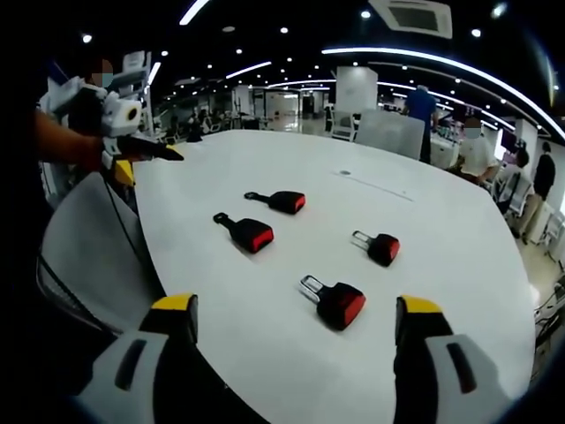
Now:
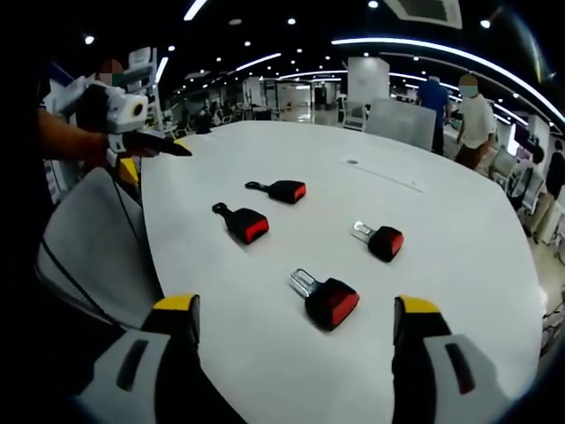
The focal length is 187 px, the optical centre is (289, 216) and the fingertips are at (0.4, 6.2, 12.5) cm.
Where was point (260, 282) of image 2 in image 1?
[270, 289]
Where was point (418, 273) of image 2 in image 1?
[414, 276]
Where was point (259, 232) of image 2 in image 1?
[264, 242]
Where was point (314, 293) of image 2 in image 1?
[325, 297]
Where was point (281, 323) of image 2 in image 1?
[291, 327]
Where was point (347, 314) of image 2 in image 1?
[355, 315]
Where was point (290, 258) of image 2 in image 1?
[296, 265]
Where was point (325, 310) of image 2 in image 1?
[337, 311]
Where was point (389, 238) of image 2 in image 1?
[387, 244]
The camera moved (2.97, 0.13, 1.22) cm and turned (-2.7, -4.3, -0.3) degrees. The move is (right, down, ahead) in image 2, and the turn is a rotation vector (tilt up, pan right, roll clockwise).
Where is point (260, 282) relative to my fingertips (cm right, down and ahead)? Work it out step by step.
In image 1: (270, 289)
Lens distortion: small
Without the rotation = (270, 289) rotated by (2.7, 4.3, 0.3) degrees = (284, 279)
Parallax in x = 284 - 260 = 24 px
Pixels from centre = 284 - 289 = -5 px
Depth = (focal length * move right - pixels from centre * move ahead) / parallax = (187 * 2.97 - (-5) * 1.22) / 24 = (555.39 - (-6.1)) / 24 = 561.49 / 24 = 23.4 cm
Right of the camera: about -3.7 cm
Down from the camera: about 8.6 cm
From the fingertips = (right, down, depth) - fingertips = (-3.7, 8.6, 23.4) - (0.4, 6.2, 12.5) = (-4.1, 2.4, 10.9) cm
Between the fingers? no
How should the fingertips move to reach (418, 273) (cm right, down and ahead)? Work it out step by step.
In image 1: (414, 276)
Lens distortion: too large to triangulate
Estimated depth: about 22.2 cm
Right of the camera: about 19.3 cm
Down from the camera: about 8.5 cm
From the fingertips = (right, down, depth) - fingertips = (19.3, 8.5, 22.2) - (0.4, 6.2, 12.5) = (18.9, 2.3, 9.7) cm
Between the fingers? no
